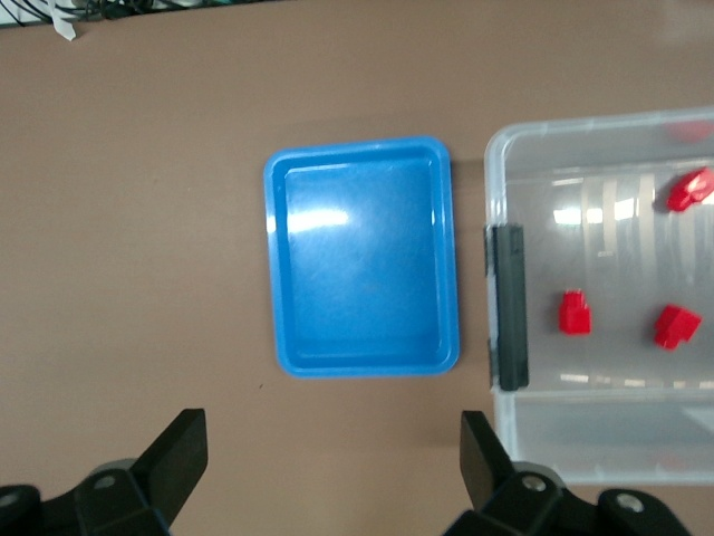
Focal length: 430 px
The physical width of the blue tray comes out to 10.4 inches.
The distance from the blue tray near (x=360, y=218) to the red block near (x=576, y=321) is 12.9 inches.
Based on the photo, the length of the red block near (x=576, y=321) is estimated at 2.3 inches.
